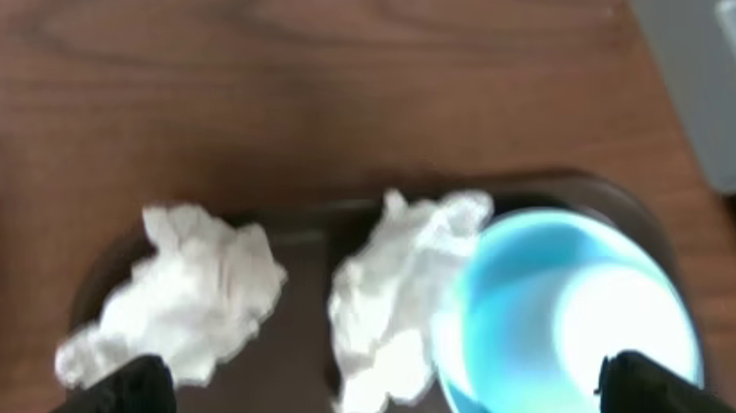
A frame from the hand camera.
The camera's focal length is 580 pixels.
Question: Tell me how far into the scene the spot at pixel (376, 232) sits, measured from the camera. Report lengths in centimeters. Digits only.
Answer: 27.3

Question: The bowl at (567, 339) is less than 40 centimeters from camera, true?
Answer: Yep

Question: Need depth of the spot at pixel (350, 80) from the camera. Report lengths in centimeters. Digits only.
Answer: 33.6

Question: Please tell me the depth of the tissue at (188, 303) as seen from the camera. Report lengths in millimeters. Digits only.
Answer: 242

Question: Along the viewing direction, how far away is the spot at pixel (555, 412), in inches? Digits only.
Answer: 9.1

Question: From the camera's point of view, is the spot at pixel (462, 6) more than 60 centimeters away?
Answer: Nope

